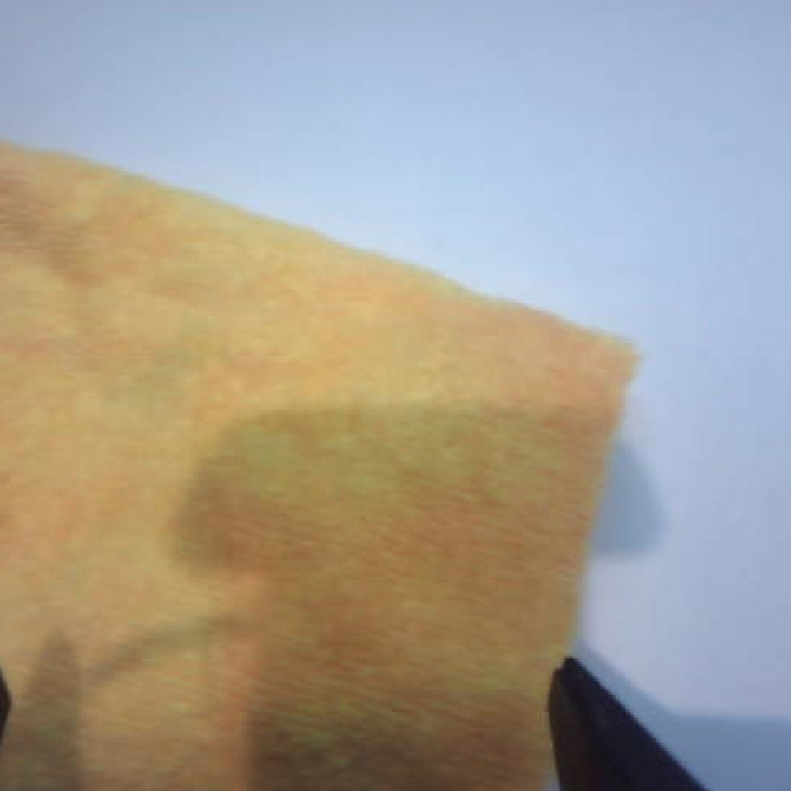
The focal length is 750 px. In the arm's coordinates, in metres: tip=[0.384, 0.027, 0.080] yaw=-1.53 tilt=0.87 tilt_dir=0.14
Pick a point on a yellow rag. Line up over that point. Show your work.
Yellow rag: at (224, 478)
Where the gripper would land: (309, 677)
Gap right in the picture ≈ -0.016 m
Gap up in the picture ≈ 0.032 m
Picture right, in the arm's axes = (cos(yaw), sin(yaw)) = (cos(-1.53), sin(-1.53)) = (0.041, -0.999)
Picture up, in the arm's axes = (-sin(yaw), cos(yaw)) = (0.999, 0.041)
Move = gap right × picture right + gap up × picture up = -0.016 × (0.041, -0.999) + 0.032 × (0.999, 0.041) = (0.031, 0.017) m
Goal = tip + move = (0.384, 0.027) + (0.031, 0.017) = (0.415, 0.044) m
Distance to move = √(0.031² + 0.017²) = 0.035 m
Lined up before the move (within 0.02 m)? 0.035 ≥ 0.02, so no
